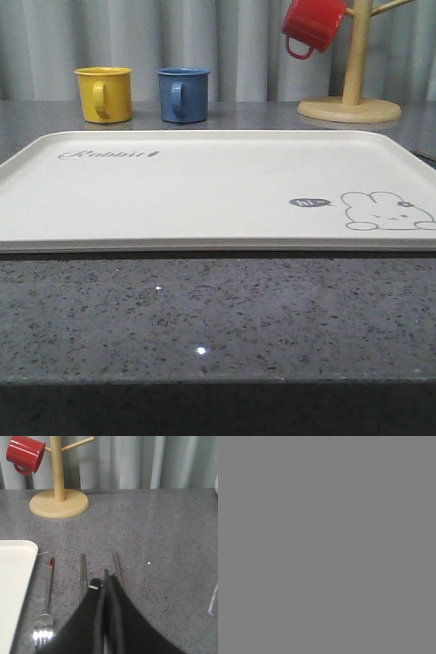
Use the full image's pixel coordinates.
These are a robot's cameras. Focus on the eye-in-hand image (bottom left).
Operator: Which direction, left or right, aligns the end effector with the silver fork at (47, 601)?
Robot: left
Operator: Approach-axis distance from fingertips to the silver fork at (47, 601), please. Report lengths in centimeters. Just the number.
Robot: 21.3
